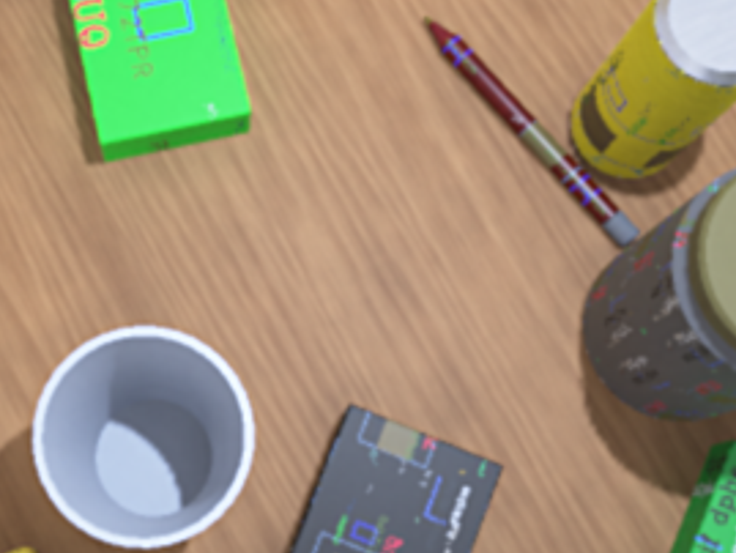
1. If I drew a straight line from the surface at (395, 461) to the surface at (108, 433), how long would it be (cm)?
about 13.1 centimetres
2. How far is the surface at (679, 283) from where the picture was taken (cm)?
about 52.5 centimetres
3. I'd like the distance from the camera to the surface at (532, 395). Answer in cm.
about 64.6 centimetres
4. What depth would a depth sensor at the camera report for the surface at (80, 488) (cm)?
about 55.7 centimetres
5. Checking: how far is the surface at (395, 461) from my camera right now (cm)?
about 60.2 centimetres
6. i need the depth for the surface at (718, 264)
Answer in cm.
about 50.9 centimetres
7. What's the 3D distance the surface at (718, 264) to the surface at (679, 283) (cm)?
about 2.0 centimetres
